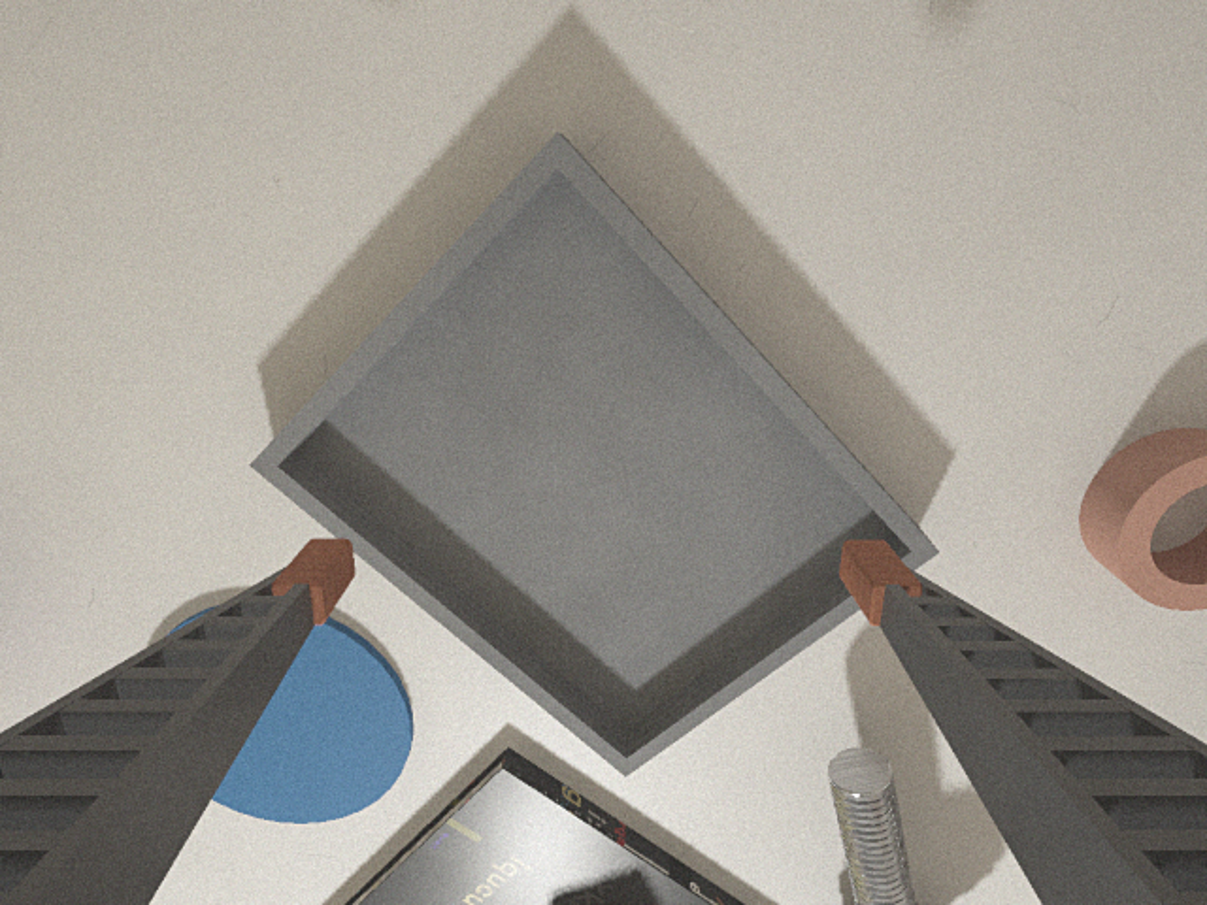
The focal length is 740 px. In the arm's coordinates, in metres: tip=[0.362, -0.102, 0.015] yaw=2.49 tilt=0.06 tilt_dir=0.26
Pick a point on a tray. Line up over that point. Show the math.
Tray: at (587, 470)
Going straight down, the gripper lands at: (606, 450)
Gap right in the picture ≈ -0.006 m
Gap up in the picture ≈ -0.007 m
Picture right, in the arm's axes = (cos(yaw), sin(yaw)) = (cos(2.49), sin(2.49)) = (-0.795, 0.606)
Picture up, in the arm's axes = (-sin(yaw), cos(yaw)) = (-0.606, -0.795)
Move = gap right × picture right + gap up × picture up = -0.006 × (-0.795, 0.606) + (-0.007) × (-0.606, -0.795) = (0.009, 0.002) m
Target = tip + move = (0.362, -0.102) + (0.009, 0.002) = (0.371, -0.100) m
Length of the move = √(0.009² + 0.002²) = 0.009 m
Lined up before the move (within 0.02 m)? 0.009 < 0.02, so yes
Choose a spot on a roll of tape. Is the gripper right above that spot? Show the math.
Roll of tape: at (1134, 511)
Going straight down, the gripper lands at: (606, 450)
Gap right in the picture ≈ 0.146 m
Gap up in the picture ≈ -0.010 m
Picture right, in the arm's axes = (cos(yaw), sin(yaw)) = (cos(2.49), sin(2.49)) = (-0.795, 0.606)
Picture up, in the arm's axes = (-sin(yaw), cos(yaw)) = (-0.606, -0.795)
Move = gap right × picture right + gap up × picture up = 0.146 × (-0.795, 0.606) + (-0.010) × (-0.606, -0.795) = (-0.110, 0.096) m
Target = tip + move = (0.362, -0.102) + (-0.110, 0.096) = (0.252, -0.006) m
Length of the move = √((-0.110)² + 0.096²) = 0.146 m
Lined up (within 0.02 m)? 0.146 ≥ 0.02, so no
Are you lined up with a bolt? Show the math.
Bolt: at (870, 828)
Going straight down, the gripper lands at: (606, 450)
Gap right in the picture ≈ 0.085 m
Gap up in the picture ≈ -0.114 m
Picture right, in the arm's axes = (cos(yaw), sin(yaw)) = (cos(2.49), sin(2.49)) = (-0.795, 0.606)
Picture up, in the arm's axes = (-sin(yaw), cos(yaw)) = (-0.606, -0.795)
Move = gap right × picture right + gap up × picture up = 0.085 × (-0.795, 0.606) + (-0.114) × (-0.606, -0.795) = (0.002, 0.142) m
Target = tip + move = (0.362, -0.102) + (0.002, 0.142) = (0.364, 0.040) m
Length of the move = √(0.002² + 0.142²) = 0.142 m
Lined up (within 0.02 m)? 0.142 ≥ 0.02, so no
